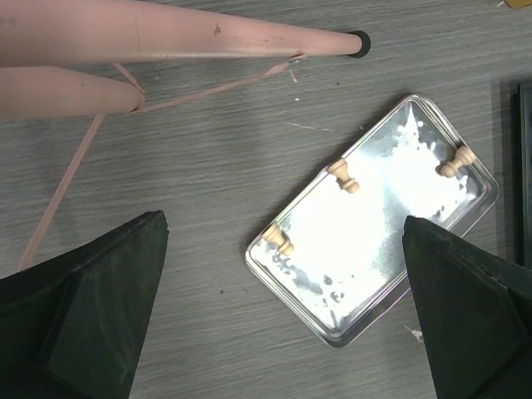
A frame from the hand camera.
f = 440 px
Which horizontal direction in the frame should the gripper slide to line up with the tray near [340, 281]?
Answer:
right
Is 0.18 m of forward travel too little to carry the fingertips to the point where they line up with the tray near [340, 281]? Reply YES or NO.
Answer:
NO
